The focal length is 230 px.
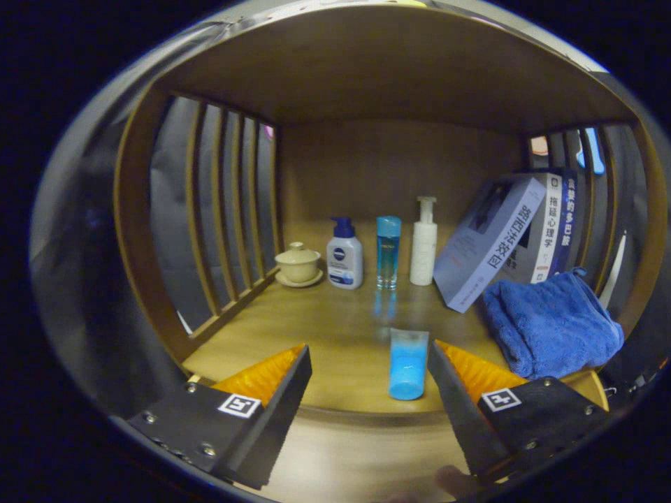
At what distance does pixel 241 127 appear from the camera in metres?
0.291

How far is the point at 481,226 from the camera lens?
0.310 meters

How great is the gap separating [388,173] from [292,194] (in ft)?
0.651

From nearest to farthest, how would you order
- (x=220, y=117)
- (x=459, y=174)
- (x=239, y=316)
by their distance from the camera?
(x=220, y=117) → (x=239, y=316) → (x=459, y=174)

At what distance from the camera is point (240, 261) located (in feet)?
1.131

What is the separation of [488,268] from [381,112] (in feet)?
1.171

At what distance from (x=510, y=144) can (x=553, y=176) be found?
196mm

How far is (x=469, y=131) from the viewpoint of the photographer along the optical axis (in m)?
0.341

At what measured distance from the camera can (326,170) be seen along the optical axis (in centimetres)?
42.8

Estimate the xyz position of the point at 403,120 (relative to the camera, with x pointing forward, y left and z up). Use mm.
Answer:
(365, -120, 298)

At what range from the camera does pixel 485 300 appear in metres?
0.256

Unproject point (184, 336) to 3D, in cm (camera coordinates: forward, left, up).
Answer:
(20.7, 18.4, -10.8)

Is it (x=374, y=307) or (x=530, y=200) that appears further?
(x=374, y=307)

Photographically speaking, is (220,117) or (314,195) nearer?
(220,117)

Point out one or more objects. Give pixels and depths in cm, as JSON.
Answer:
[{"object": "table", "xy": [337, 328], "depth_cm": 28.6}, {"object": "blue tube", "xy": [407, 363], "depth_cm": 17.6}]

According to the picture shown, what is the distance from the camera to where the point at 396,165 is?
1.307 ft

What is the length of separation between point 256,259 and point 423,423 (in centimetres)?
37.4

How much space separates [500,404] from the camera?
0.157 ft
